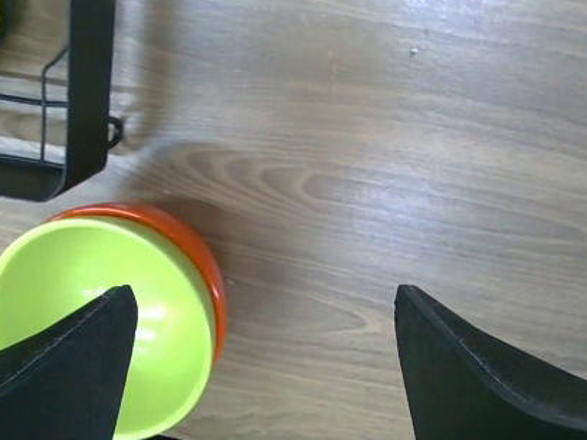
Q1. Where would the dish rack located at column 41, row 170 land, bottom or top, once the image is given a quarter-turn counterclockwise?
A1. bottom

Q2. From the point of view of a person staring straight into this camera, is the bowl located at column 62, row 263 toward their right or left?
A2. right

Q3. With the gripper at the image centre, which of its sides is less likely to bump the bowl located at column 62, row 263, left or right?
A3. right

